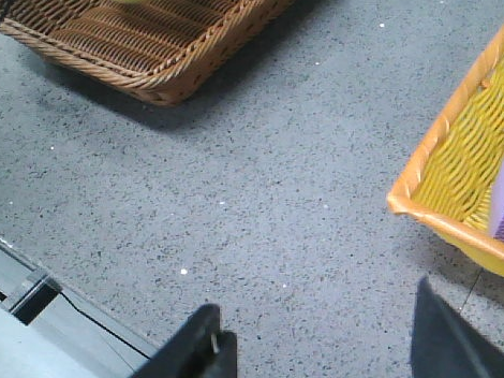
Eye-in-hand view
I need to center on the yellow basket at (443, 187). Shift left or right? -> right
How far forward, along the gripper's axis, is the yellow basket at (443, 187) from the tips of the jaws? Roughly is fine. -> 22 cm
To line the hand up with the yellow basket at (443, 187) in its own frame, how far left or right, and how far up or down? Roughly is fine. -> 8 cm right, 4 cm down
